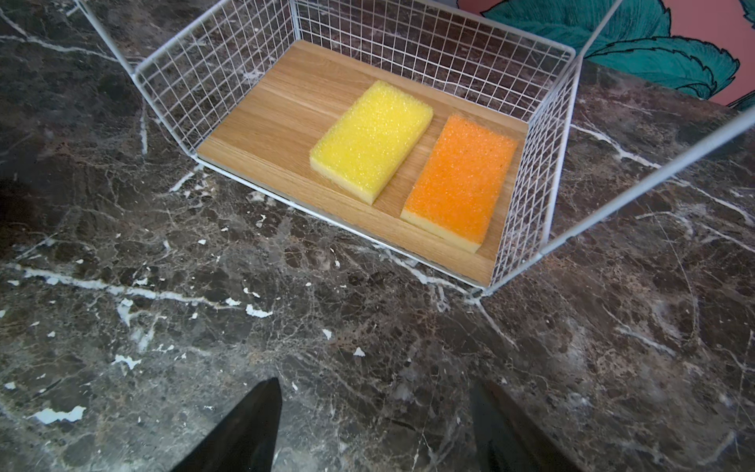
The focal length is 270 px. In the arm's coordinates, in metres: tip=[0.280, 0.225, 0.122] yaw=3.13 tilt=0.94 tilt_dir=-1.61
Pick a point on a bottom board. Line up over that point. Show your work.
Bottom board: pixel (260, 143)
Going straight down, the gripper lands at: (365, 392)
Gap right in the picture ≈ -0.104 m
Gap up in the picture ≈ 0.204 m
Picture right, in the arm's axes = (cos(yaw), sin(yaw)) = (cos(3.13), sin(3.13)) = (-1.000, 0.012)
Picture up, in the arm's axes = (-sin(yaw), cos(yaw)) = (-0.012, -1.000)
Move = gap right × picture right + gap up × picture up = -0.104 × (-1.000, 0.012) + 0.204 × (-0.012, -1.000) = (0.102, -0.205) m
New position = tip + move = (0.280, 0.225) + (0.102, -0.205) = (0.382, 0.020) m
Length of the move = √(0.102² + (-0.205)²) = 0.229 m
Lined up before the move (within 0.02 m)? 0.229 ≥ 0.02, so no
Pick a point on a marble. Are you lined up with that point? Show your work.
Marble: pixel (145, 249)
Going straight down, the gripper lands at: (365, 392)
Gap right in the picture ≈ -0.187 m
Gap up in the picture ≈ 0.102 m
Picture right, in the arm's axes = (cos(yaw), sin(yaw)) = (cos(3.13), sin(3.13)) = (-1.000, 0.012)
Picture up, in the arm's axes = (-sin(yaw), cos(yaw)) = (-0.012, -1.000)
Move = gap right × picture right + gap up × picture up = -0.187 × (-1.000, 0.012) + 0.102 × (-0.012, -1.000) = (0.186, -0.104) m
New position = tip + move = (0.280, 0.225) + (0.186, -0.104) = (0.466, 0.121) m
Length of the move = √(0.186² + (-0.104)²) = 0.213 m
Lined up (within 0.02 m)? 0.213 ≥ 0.02, so no
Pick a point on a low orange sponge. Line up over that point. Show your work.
Low orange sponge: pixel (452, 199)
Going straight down, the gripper lands at: (365, 392)
Gap right in the picture ≈ 0.072 m
Gap up in the picture ≈ 0.136 m
Picture right, in the arm's axes = (cos(yaw), sin(yaw)) = (cos(3.13), sin(3.13)) = (-1.000, 0.012)
Picture up, in the arm's axes = (-sin(yaw), cos(yaw)) = (-0.012, -1.000)
Move = gap right × picture right + gap up × picture up = 0.072 × (-1.000, 0.012) + 0.136 × (-0.012, -1.000) = (-0.074, -0.135) m
New position = tip + move = (0.280, 0.225) + (-0.074, -0.135) = (0.206, 0.090) m
Length of the move = √((-0.074)² + (-0.135)²) = 0.154 m
Lined up before the move (within 0.02 m)? 0.154 ≥ 0.02, so no
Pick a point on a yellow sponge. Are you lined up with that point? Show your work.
Yellow sponge: pixel (360, 153)
Going straight down, the gripper lands at: (365, 392)
Gap right in the picture ≈ -0.007 m
Gap up in the picture ≈ 0.178 m
Picture right, in the arm's axes = (cos(yaw), sin(yaw)) = (cos(3.13), sin(3.13)) = (-1.000, 0.012)
Picture up, in the arm's axes = (-sin(yaw), cos(yaw)) = (-0.012, -1.000)
Move = gap right × picture right + gap up × picture up = -0.007 × (-1.000, 0.012) + 0.178 × (-0.012, -1.000) = (0.005, -0.178) m
New position = tip + move = (0.280, 0.225) + (0.005, -0.178) = (0.285, 0.047) m
Length of the move = √(0.005² + (-0.178)²) = 0.178 m
Lined up (within 0.02 m)? 0.178 ≥ 0.02, so no
